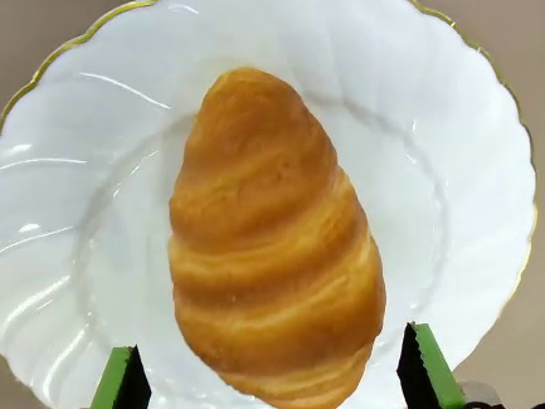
Report the depth value at the surface at column 544, row 243. Tell me briefly.
=> 8.1 inches.
What margin of depth does the surface at column 397, row 171 have over the surface at column 247, row 274? Tell me briefly.
=> 1.2 inches behind.
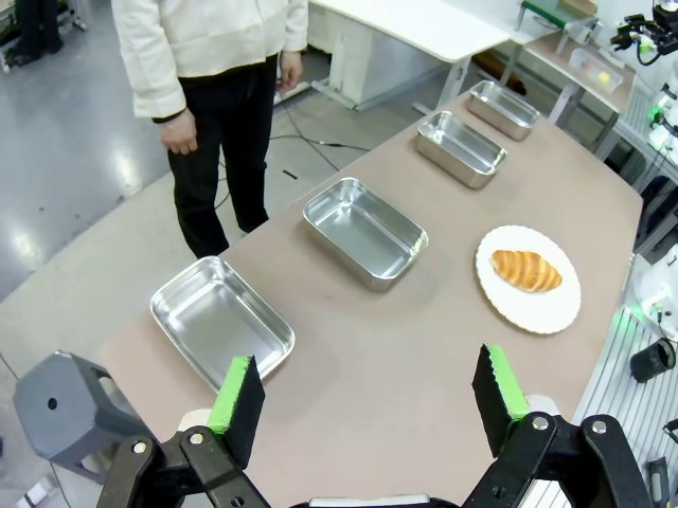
Report the depth value at the surface at column 393, row 49. Tell me briefly.
=> 82.1 inches.
What margin of depth does the surface at column 40, row 469 have over the surface at column 642, row 294? Tell me briefly.
=> 6.3 inches behind.
